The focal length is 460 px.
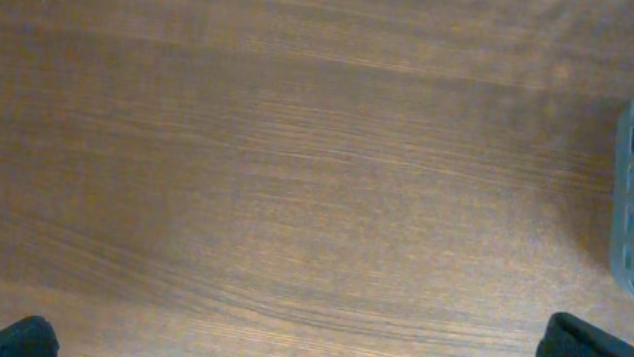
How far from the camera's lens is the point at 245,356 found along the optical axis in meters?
0.443

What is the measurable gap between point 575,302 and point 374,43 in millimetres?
322

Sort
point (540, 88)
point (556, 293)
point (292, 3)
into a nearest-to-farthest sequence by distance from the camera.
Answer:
point (556, 293) < point (540, 88) < point (292, 3)

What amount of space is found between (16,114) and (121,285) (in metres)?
0.224

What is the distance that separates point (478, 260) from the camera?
0.444 meters

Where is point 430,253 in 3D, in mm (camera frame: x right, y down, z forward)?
(110, 73, 448)

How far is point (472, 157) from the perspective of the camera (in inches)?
18.16

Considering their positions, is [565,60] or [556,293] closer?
[556,293]

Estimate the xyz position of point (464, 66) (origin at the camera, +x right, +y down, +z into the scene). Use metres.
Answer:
(0.152, -0.116, 0.477)

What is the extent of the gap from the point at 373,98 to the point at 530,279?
9.20 inches

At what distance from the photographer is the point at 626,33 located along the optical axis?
473 mm

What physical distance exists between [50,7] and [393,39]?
0.386 meters

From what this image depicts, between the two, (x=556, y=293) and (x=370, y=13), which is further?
(x=370, y=13)

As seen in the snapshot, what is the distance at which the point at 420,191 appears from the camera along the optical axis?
459mm

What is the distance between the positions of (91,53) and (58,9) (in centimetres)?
7.0

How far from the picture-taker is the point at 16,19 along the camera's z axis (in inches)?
20.42

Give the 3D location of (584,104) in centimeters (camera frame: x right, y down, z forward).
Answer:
(27.0, -7.5, 46.3)

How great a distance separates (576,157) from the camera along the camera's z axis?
455 millimetres

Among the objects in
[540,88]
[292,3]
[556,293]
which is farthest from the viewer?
[292,3]

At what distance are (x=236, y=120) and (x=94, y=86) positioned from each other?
0.537 ft

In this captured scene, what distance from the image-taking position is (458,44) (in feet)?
1.580

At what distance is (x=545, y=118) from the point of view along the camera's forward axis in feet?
1.519

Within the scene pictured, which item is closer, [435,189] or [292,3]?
[435,189]
